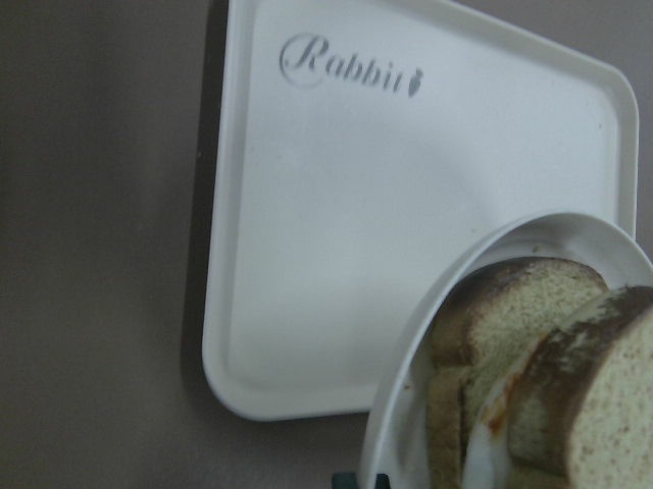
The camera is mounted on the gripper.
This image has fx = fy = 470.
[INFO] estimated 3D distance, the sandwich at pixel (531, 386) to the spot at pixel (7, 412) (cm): 19.5
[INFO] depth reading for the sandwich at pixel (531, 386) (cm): 14.5
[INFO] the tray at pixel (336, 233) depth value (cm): 25.0
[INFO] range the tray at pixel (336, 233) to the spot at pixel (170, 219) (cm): 8.4
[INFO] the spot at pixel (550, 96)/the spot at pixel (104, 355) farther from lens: spot at pixel (550, 96)
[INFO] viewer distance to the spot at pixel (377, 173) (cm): 26.2
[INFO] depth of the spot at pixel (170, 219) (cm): 21.4
